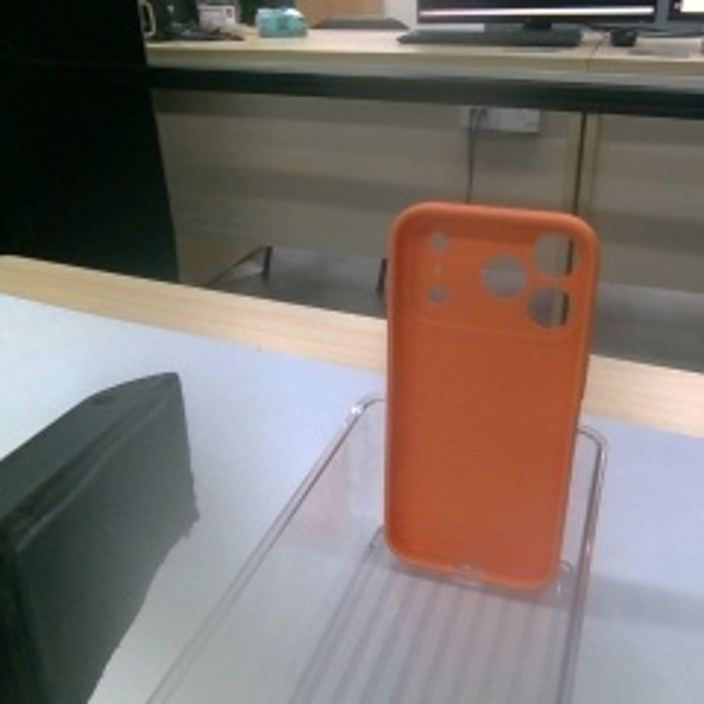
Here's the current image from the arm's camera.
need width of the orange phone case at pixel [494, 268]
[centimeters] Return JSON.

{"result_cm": 8}

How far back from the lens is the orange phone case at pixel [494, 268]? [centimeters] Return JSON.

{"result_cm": 23}

